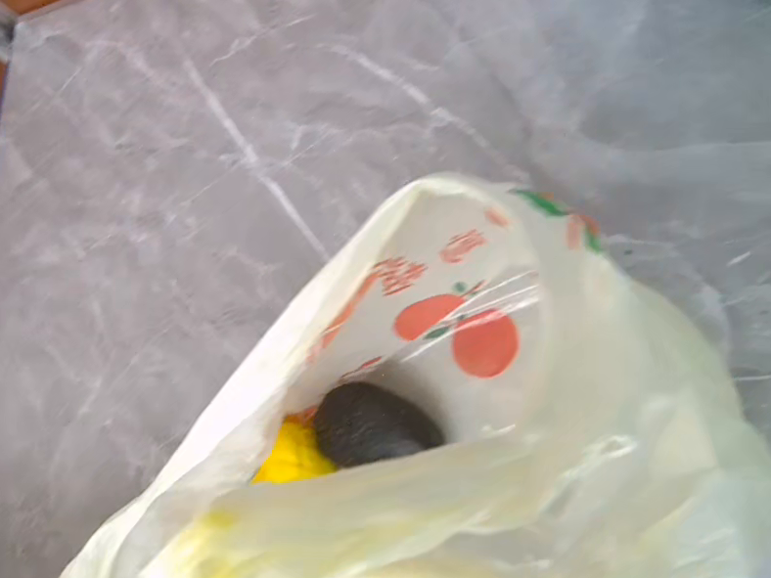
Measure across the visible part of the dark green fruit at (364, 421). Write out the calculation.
Actual size: about 7.0 cm
Edges: (314, 431), (420, 410)
Apparent size = sqrt((420 - 314)^2 + (431 - 410)^2) = 108 px
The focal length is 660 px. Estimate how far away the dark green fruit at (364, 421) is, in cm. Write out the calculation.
Distance = focal length * actual size / apparent size = 660 * 7.0 / 108 = 42.8 cm
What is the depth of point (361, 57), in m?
0.528
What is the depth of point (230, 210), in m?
0.571
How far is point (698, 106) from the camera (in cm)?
39.3
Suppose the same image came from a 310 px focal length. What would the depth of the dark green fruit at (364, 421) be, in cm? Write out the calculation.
Distance = focal length * actual size / apparent size = 310 * 7.0 / 108 = 20.1 cm
